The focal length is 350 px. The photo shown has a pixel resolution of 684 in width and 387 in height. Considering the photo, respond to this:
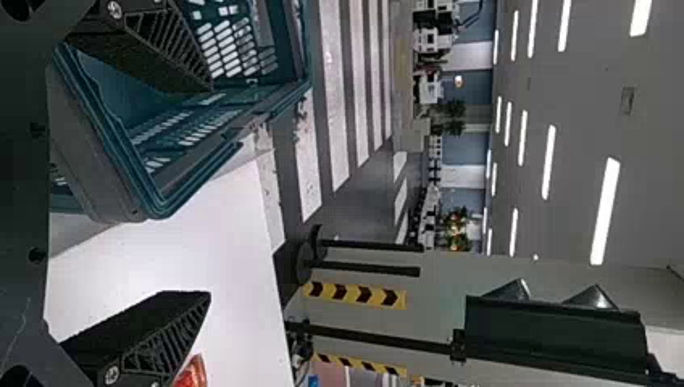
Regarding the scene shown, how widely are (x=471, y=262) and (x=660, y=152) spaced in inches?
68.19

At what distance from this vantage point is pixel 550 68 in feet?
19.464

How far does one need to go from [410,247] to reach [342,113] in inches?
61.17

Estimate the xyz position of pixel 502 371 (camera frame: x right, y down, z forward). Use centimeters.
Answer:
(111.6, 125.5, 241.5)

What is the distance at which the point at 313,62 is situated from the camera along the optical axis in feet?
9.126

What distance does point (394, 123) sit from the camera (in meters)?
6.629

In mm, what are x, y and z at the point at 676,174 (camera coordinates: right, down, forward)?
(2493, -126, 2586)

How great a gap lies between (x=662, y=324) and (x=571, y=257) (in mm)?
2772

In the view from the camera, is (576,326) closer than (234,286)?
No

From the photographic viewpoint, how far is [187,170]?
0.809 feet

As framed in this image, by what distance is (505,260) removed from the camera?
114.92 inches

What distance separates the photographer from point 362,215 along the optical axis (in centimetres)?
456.4

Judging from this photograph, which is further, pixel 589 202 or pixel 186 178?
pixel 589 202

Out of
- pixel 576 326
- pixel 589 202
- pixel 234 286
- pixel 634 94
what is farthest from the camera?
pixel 589 202

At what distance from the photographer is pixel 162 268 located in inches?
16.73

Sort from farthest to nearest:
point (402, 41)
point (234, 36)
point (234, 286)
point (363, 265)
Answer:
point (402, 41) → point (363, 265) → point (234, 286) → point (234, 36)

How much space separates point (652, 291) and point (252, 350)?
2.940m

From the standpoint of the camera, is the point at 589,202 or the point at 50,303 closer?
the point at 50,303

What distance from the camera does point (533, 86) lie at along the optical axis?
716.3 cm

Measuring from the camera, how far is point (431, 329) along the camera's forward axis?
2495mm

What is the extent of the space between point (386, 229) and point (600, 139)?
345.5 cm

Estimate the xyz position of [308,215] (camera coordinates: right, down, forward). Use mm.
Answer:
(-267, 189, 2831)

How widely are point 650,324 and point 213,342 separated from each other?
8.666 feet
